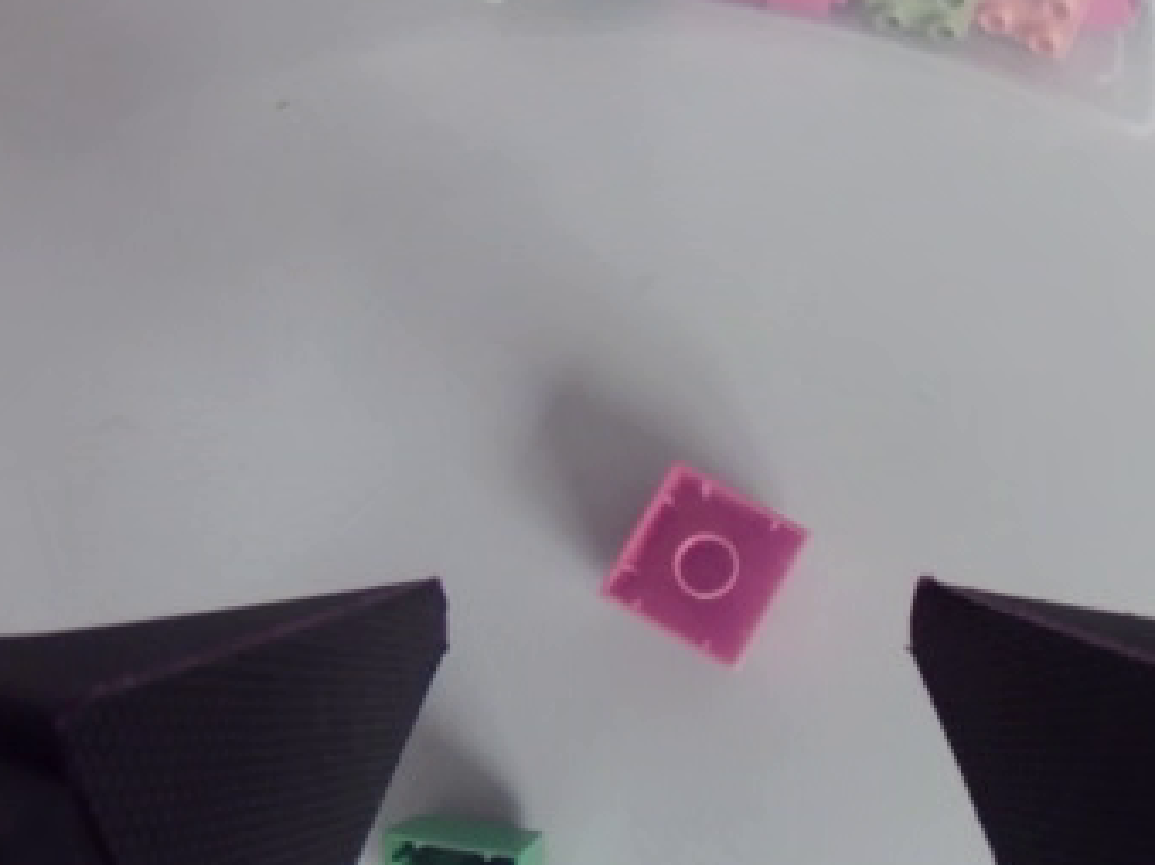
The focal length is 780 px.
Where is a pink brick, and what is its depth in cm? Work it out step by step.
Location: (713, 546)
Endpoints: (668, 627), (741, 496)
Apparent size = √((741 - 668)² + (627 - 496)²) = 150 px
Physical size ≈ 3.0 cm
Distance = focal length × physical size / apparent size = 780 × 3.0 / 150 = 15.6 cm
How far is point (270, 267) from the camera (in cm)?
20.5
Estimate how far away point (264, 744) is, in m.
0.065
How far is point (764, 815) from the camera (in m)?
0.156
